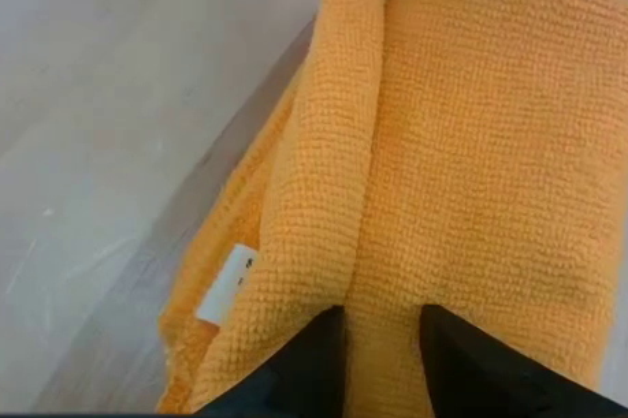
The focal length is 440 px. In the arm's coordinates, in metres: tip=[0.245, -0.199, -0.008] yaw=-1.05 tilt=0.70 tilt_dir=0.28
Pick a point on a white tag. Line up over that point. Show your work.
White tag: pixel (216, 303)
Spot straight below the gripper: (378, 325)
Gap right in the picture ≈ -0.038 m
Gap up in the picture ≈ 0.004 m
Picture right, in the arm's axes = (cos(yaw), sin(yaw)) = (cos(-1.05), sin(-1.05)) = (0.498, -0.867)
Picture up, in the arm's axes = (-sin(yaw), cos(yaw)) = (0.867, 0.498)
Move = gap right × picture right + gap up × picture up = -0.038 × (0.498, -0.867) + 0.004 × (0.867, 0.498) = (-0.015, 0.035) m
Goal = tip + move = (0.245, -0.199) + (-0.015, 0.035) = (0.230, -0.164) m
Distance to move = √((-0.015)² + 0.035²) = 0.038 m
Lined up before the move (within 0.02 m)? 0.038 ≥ 0.02, so no
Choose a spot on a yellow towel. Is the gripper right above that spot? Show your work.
Yellow towel: pixel (426, 189)
Spot straight below the gripper: (378, 325)
Gap right in the picture ≈ 0.009 m
Gap up in the picture ≈ 0.032 m
Picture right, in the arm's axes = (cos(yaw), sin(yaw)) = (cos(-1.05), sin(-1.05)) = (0.498, -0.867)
Picture up, in the arm's axes = (-sin(yaw), cos(yaw)) = (0.867, 0.498)
Move = gap right × picture right + gap up × picture up = 0.009 × (0.498, -0.867) + 0.032 × (0.867, 0.498) = (0.032, 0.008) m
Goal = tip + move = (0.245, -0.199) + (0.032, 0.008) = (0.277, -0.191) m
Distance to move = √(0.032² + 0.008²) = 0.033 m
Lined up (within 0.02 m)? 0.033 ≥ 0.02, so no
